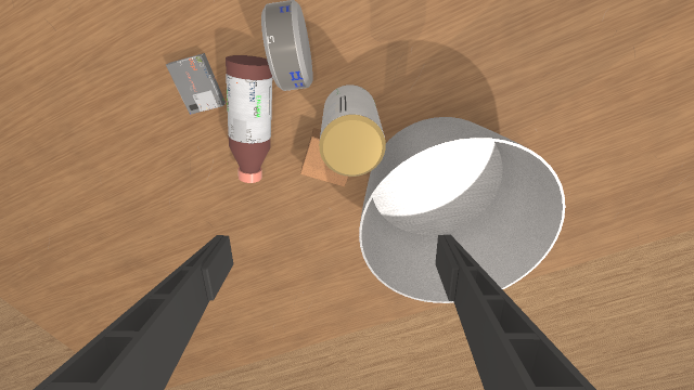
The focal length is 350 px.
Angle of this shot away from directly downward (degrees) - 31°
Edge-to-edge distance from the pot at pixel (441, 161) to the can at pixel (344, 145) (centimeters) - 1.4 cm
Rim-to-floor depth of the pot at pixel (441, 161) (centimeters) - 11.8 cm
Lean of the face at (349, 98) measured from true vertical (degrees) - 0°
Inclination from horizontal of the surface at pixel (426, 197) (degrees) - 0°
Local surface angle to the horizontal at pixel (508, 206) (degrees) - 80°
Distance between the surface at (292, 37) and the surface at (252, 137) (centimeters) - 13.1 cm
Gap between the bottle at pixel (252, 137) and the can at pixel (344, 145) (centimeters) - 6.2 cm
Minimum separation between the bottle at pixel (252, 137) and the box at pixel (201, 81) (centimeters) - 1.1 cm
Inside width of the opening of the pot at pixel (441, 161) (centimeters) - 22.4 cm
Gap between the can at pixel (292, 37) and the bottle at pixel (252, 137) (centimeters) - 0.7 cm
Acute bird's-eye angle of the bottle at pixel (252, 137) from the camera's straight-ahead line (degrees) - 9°
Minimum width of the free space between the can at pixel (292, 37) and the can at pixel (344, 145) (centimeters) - 2.9 cm
